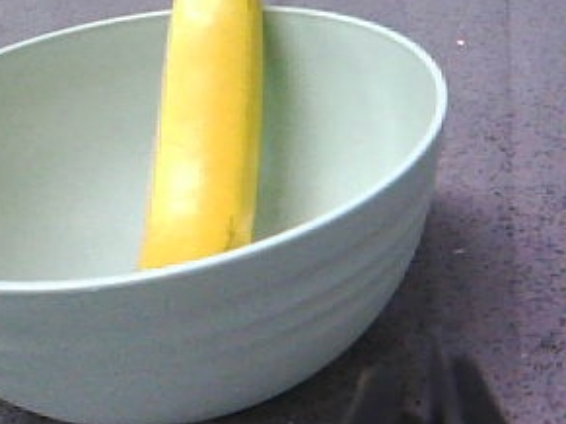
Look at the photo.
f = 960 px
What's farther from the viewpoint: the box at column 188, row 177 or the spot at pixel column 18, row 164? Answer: Not in the image
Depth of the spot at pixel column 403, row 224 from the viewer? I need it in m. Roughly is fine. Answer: Approx. 0.29m
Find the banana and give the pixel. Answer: column 207, row 111
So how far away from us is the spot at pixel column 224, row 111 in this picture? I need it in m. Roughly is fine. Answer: Approx. 0.36m
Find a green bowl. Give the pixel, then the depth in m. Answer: column 141, row 318, 0.26m
